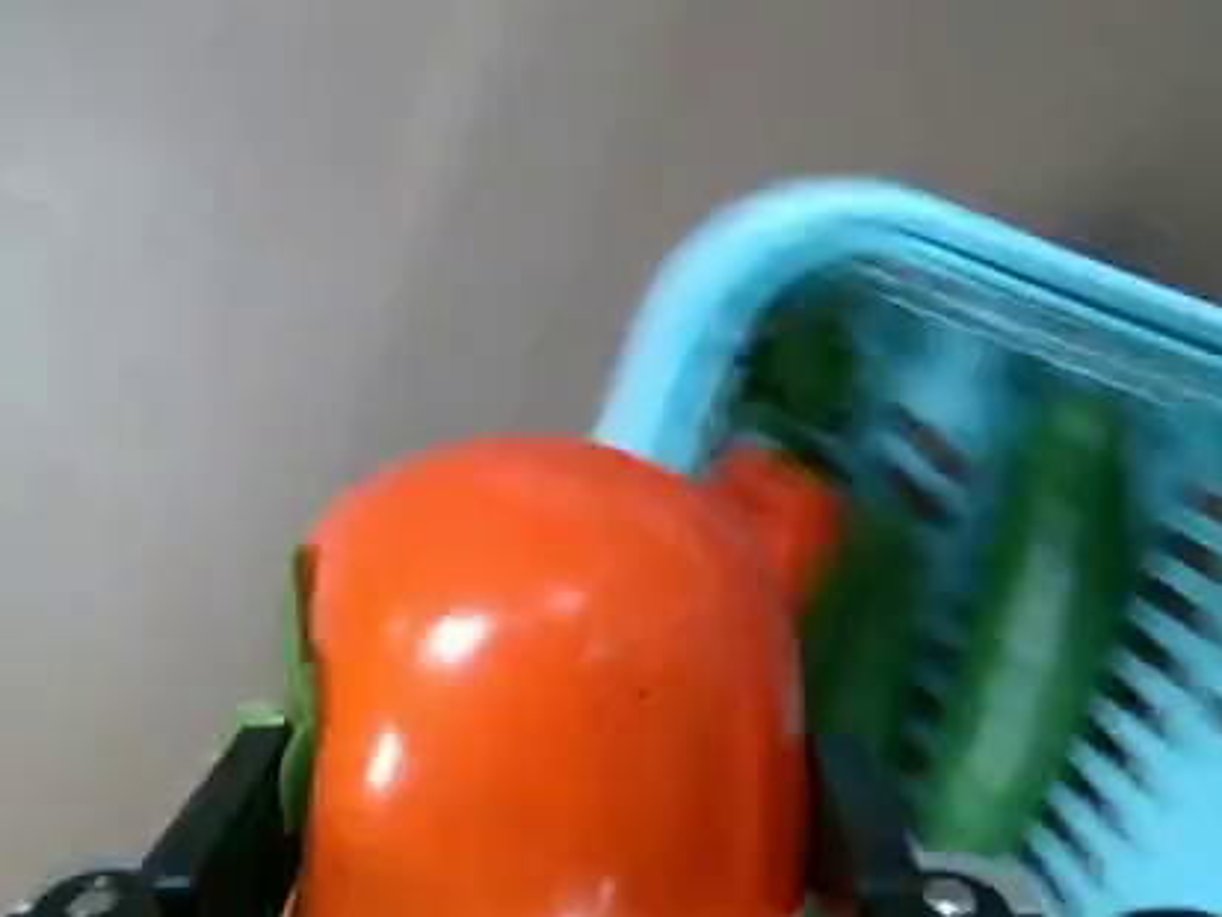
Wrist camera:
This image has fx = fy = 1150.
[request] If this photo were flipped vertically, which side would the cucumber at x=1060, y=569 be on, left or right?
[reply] right
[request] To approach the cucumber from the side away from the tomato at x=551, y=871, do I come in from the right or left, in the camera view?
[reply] right
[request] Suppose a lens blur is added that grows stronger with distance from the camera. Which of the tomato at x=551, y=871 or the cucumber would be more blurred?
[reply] the cucumber
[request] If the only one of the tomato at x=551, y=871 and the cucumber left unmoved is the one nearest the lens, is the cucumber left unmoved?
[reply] no
